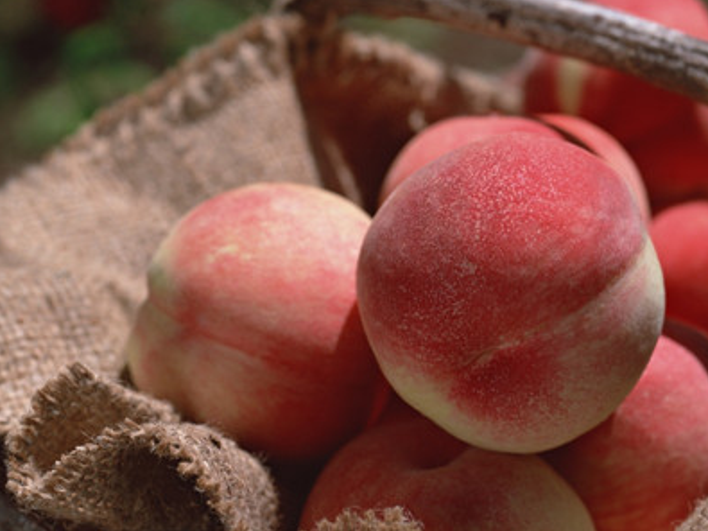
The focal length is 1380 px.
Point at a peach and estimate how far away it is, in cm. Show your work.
Position in the image: (511, 291)
Opposite edges: (497, 137), (526, 449)
Span in pixels = sqrt((526 - 497)**2 + (449 - 137)**2) = 313 px
Actual span ~ 7.5 cm
Distance from the camera = focal length * actual span / span in pixels = 1380 * 7.5 / 313 = 33.1 cm
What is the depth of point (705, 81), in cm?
37.0
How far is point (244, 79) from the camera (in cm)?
42.7
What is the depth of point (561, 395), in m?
0.33
